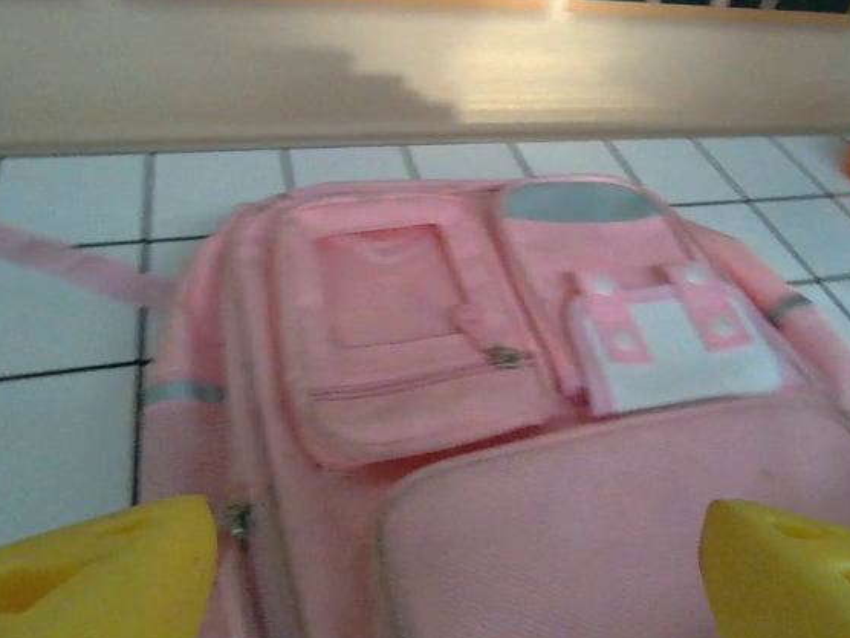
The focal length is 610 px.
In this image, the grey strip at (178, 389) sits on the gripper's left.
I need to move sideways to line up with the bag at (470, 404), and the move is seven millimetres to the right.
